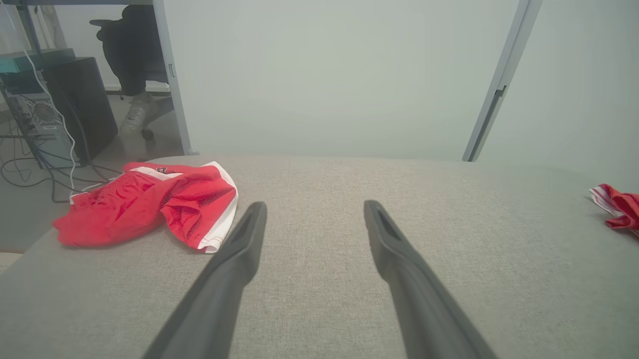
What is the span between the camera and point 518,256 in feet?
0.98

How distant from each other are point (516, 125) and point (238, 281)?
1.08 m

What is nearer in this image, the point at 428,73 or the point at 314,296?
the point at 314,296

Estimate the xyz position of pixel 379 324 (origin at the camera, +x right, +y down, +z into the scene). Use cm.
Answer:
(5.6, 12.4, 22.6)

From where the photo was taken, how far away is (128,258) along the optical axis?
0.27 metres

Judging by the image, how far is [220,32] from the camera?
665 mm

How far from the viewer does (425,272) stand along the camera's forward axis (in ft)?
0.23

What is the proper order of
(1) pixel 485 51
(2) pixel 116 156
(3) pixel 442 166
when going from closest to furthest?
(3) pixel 442 166 → (1) pixel 485 51 → (2) pixel 116 156

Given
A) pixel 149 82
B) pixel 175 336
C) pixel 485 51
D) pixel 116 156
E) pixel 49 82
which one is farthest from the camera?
pixel 149 82

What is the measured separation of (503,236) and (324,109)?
0.61m

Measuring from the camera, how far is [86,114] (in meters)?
1.27

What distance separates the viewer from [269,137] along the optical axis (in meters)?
0.84

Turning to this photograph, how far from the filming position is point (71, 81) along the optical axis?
1.15 meters

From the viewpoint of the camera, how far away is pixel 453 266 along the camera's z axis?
28.0 cm

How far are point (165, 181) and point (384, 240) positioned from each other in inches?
12.03

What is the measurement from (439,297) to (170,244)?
12.14 inches

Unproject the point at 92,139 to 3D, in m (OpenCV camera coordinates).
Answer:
(-1.262, -0.289, 1.317)

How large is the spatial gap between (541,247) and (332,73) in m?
0.65

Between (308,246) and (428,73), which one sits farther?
(428,73)

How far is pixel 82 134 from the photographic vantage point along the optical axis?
121.1 centimetres

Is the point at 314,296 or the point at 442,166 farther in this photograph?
the point at 442,166

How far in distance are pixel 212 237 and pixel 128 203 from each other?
13.8 cm

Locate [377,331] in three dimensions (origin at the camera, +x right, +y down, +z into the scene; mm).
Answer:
(53, 127, 220)
